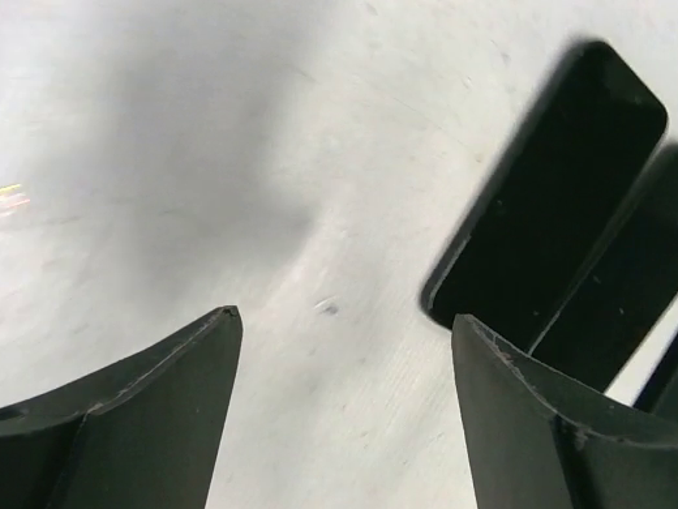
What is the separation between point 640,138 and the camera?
24.8 cm

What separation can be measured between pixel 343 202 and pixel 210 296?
0.065 metres

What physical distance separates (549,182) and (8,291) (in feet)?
0.739

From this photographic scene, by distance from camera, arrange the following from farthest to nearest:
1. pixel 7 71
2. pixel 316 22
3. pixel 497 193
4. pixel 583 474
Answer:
pixel 497 193 → pixel 316 22 → pixel 7 71 → pixel 583 474

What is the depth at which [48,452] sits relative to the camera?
0.063 metres

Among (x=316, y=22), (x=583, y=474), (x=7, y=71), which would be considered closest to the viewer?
(x=583, y=474)

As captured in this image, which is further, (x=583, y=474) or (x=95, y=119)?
(x=95, y=119)

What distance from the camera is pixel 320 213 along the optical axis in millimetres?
209

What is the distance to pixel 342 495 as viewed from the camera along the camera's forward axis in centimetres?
25.3

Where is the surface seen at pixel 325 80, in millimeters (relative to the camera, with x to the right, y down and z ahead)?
(-5, -66, 196)

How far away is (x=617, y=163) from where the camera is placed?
0.812 ft

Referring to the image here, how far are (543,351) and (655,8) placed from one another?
17.6cm

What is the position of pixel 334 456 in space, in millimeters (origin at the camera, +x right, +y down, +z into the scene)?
(-2, 97, 244)

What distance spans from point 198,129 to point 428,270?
0.379ft

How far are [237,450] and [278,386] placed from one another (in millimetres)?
34

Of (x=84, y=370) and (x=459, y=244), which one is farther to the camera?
(x=459, y=244)

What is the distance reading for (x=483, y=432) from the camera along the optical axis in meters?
0.110

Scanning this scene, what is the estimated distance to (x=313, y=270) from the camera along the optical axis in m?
0.215

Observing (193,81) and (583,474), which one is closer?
(583,474)

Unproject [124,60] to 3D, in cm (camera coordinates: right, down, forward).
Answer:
(-7.0, -6.4, 17.2)

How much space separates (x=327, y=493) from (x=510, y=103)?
0.667 feet

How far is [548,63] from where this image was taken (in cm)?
22.6

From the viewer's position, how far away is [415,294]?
0.235 metres
